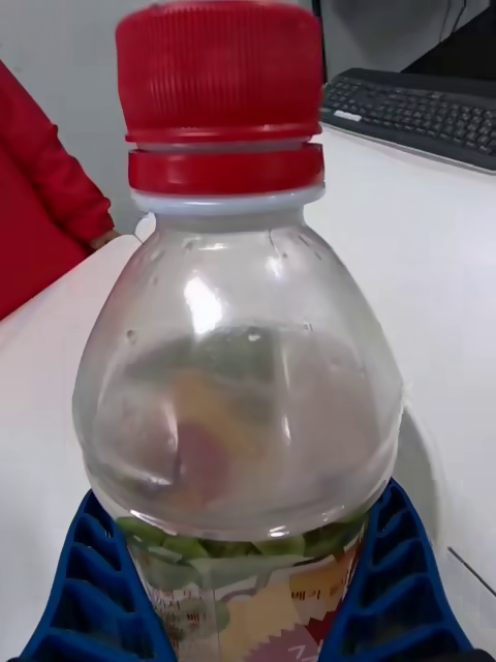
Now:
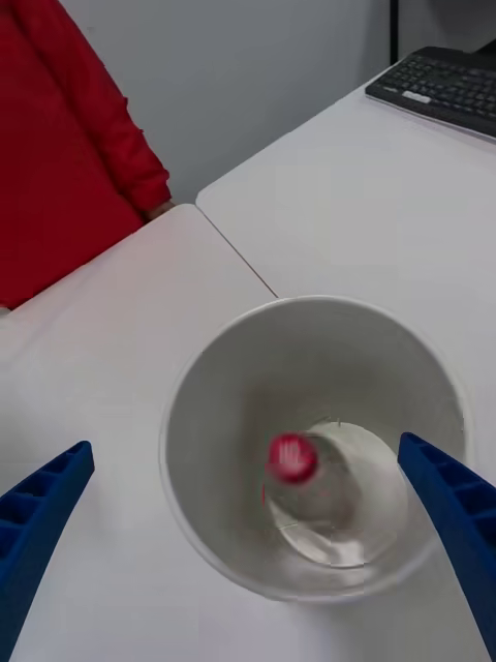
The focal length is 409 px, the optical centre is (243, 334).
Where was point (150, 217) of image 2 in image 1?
[94, 247]
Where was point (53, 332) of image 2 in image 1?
out of view
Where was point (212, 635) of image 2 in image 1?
out of view
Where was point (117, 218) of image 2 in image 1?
[55, 251]
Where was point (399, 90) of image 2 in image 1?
[331, 110]
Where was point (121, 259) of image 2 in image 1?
[62, 294]
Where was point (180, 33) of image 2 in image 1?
[110, 60]
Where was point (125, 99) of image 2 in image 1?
[55, 127]
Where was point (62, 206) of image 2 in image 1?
out of view
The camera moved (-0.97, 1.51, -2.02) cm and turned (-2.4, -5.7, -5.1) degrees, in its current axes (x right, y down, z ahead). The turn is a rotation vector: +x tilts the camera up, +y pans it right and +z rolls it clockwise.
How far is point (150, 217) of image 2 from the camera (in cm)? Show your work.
In image 1: (94, 247)
Lens distortion: small
Corrected for the turn = (94, 247) rotated by (2.4, 5.7, 5.1) degrees = (146, 221)
Disparity in x = 146 - 150 = -4 px, too small to triangulate
Depth ≈ 88.1 cm
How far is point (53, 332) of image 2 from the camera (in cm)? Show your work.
In image 1: out of view, so can't triangulate
Depth ≈ 73.0 cm
